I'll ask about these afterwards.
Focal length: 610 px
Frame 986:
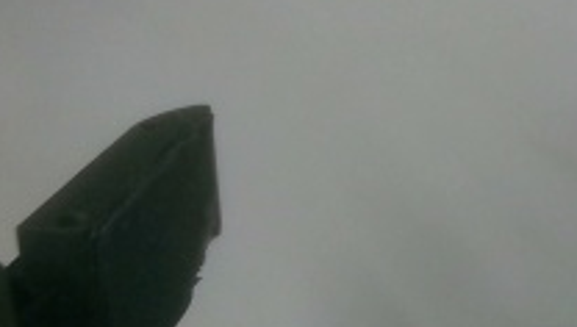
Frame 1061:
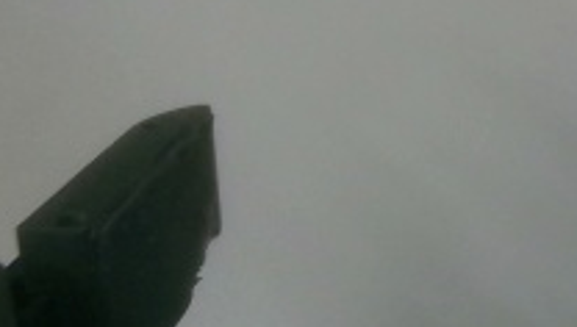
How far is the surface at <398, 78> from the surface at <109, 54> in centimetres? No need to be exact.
About 12 cm
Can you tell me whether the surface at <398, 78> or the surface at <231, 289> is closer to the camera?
The surface at <231, 289>
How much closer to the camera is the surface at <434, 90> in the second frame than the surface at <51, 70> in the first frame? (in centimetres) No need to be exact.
5 cm
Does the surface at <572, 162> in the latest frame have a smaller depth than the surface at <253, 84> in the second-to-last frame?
Yes
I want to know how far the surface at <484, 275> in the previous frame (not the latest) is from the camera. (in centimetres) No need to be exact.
About 19 cm
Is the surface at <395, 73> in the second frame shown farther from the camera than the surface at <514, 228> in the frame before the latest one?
Yes
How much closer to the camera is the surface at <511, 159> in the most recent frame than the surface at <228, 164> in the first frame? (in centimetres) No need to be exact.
3 cm
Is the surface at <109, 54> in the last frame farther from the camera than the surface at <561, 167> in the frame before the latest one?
Yes
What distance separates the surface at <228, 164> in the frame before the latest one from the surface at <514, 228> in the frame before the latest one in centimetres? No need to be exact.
About 10 cm
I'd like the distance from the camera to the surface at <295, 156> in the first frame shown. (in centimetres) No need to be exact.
About 23 cm
